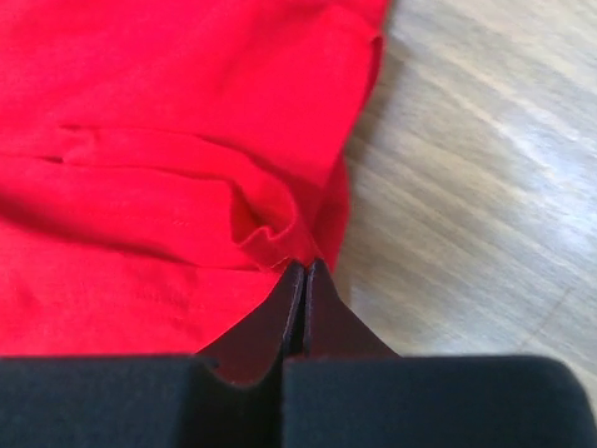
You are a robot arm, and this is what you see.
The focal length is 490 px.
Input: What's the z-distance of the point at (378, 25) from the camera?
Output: 156 mm
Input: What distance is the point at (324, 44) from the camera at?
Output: 156 mm
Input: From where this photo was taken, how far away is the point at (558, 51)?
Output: 146 mm
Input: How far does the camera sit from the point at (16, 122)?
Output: 191 mm
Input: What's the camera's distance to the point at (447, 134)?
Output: 161 mm
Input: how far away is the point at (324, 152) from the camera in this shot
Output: 163 mm
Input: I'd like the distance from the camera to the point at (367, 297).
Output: 181 mm
